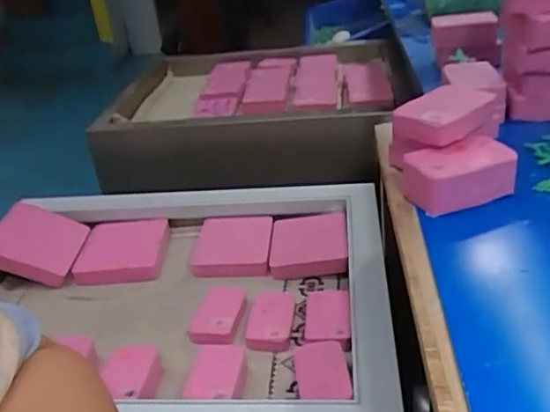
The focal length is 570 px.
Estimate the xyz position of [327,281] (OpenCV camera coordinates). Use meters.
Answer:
(0.061, 0.087, 0.663)

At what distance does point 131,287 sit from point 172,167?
8.71 inches

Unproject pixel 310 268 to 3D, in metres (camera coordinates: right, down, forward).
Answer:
(0.041, 0.072, 0.664)

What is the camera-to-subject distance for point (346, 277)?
65.7 cm

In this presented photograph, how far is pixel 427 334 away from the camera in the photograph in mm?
300

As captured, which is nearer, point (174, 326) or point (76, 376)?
point (76, 376)

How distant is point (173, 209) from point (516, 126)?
451 mm

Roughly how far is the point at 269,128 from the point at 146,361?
42.1cm

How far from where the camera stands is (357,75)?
39.96 inches

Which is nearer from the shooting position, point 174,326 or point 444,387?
point 444,387

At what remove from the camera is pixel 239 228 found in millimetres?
739

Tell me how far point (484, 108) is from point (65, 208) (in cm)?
57.6

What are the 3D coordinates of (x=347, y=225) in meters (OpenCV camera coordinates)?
(0.089, 0.024, 0.705)

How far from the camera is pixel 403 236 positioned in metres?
0.378

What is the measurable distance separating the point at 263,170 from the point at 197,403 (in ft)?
1.394

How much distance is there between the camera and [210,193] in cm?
78.4

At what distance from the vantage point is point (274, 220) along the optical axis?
29.28 inches

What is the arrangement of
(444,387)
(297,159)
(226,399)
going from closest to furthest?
(444,387), (226,399), (297,159)

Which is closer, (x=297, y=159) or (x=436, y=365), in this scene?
(x=436, y=365)

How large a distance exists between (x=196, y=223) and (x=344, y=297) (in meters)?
0.253

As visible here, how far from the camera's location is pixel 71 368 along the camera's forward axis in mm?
310

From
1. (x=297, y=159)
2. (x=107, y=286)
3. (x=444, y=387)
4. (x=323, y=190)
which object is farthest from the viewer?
(x=297, y=159)

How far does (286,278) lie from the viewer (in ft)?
2.199
